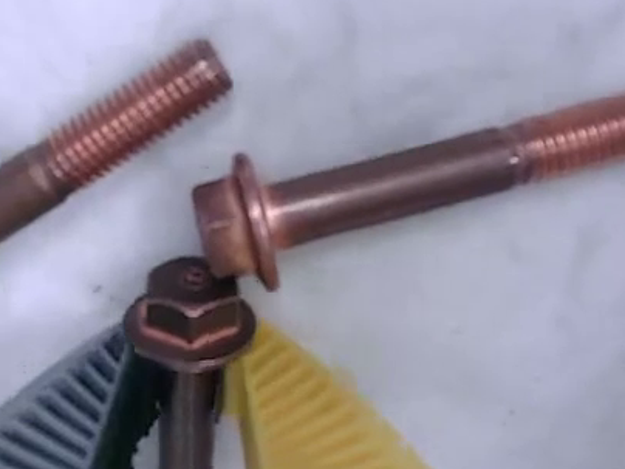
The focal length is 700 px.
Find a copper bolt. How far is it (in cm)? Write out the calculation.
Position in the image: (251, 219)
Endpoints: (200, 231), (616, 160)
Apparent size = √((616 - 200)² + (231 - 160)²) = 422 px
Physical size ≈ 6.8 cm
Depth = focal length · physical size / apparent size = 700 · 6.8 / 422 = 11.3 cm
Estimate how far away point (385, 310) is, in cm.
13.2
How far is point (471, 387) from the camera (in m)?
0.137
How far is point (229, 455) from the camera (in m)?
0.144
